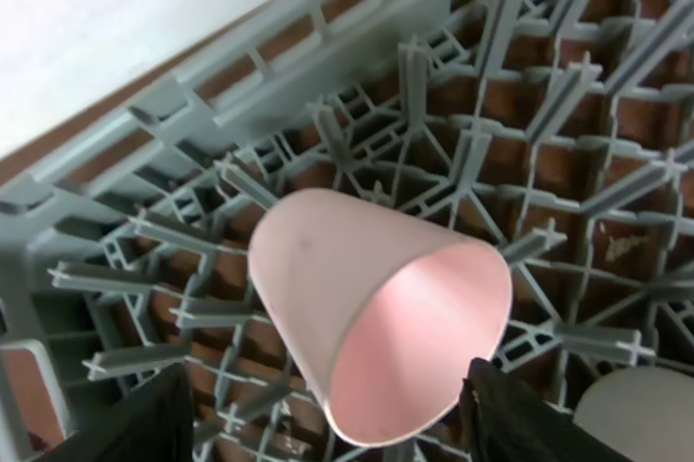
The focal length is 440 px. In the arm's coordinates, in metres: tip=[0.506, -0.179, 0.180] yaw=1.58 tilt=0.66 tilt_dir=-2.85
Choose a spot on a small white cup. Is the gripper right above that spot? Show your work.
Small white cup: pixel (674, 423)
Going straight down, the gripper lands at: (382, 356)
Gap right in the image ≈ 0.125 m
Gap up in the image ≈ -0.023 m
Image right, in the arm's axes = (cos(yaw), sin(yaw)) = (cos(1.58), sin(1.58)) = (-0.009, 1.000)
Image up, in the arm's axes = (-sin(yaw), cos(yaw)) = (-1.000, -0.009)
Move = gap right × image right + gap up × image up = 0.125 × (-0.009, 1.000) + (-0.023) × (-1.000, -0.009) = (0.022, 0.125) m
Goal = tip + move = (0.506, -0.179) + (0.022, 0.125) = (0.528, -0.054) m
Length of the move = √(0.022² + 0.125²) = 0.127 m
Lined up (within 0.02 m)? 0.127 ≥ 0.02, so no
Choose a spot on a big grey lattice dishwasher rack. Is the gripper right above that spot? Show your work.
Big grey lattice dishwasher rack: pixel (57, 242)
Going straight down, the gripper lands at: (382, 356)
Gap right in the image ≈ -0.205 m
Gap up in the image ≈ 0.070 m
Image right, in the arm's axes = (cos(yaw), sin(yaw)) = (cos(1.58), sin(1.58)) = (-0.009, 1.000)
Image up, in the arm's axes = (-sin(yaw), cos(yaw)) = (-1.000, -0.009)
Move = gap right × image right + gap up × image up = -0.205 × (-0.009, 1.000) + 0.070 × (-1.000, -0.009) = (-0.068, -0.206) m
Goal = tip + move = (0.506, -0.179) + (-0.068, -0.206) = (0.438, -0.385) m
Length of the move = √((-0.068)² + (-0.206)²) = 0.217 m
Lined up (within 0.02 m)? 0.217 ≥ 0.02, so no
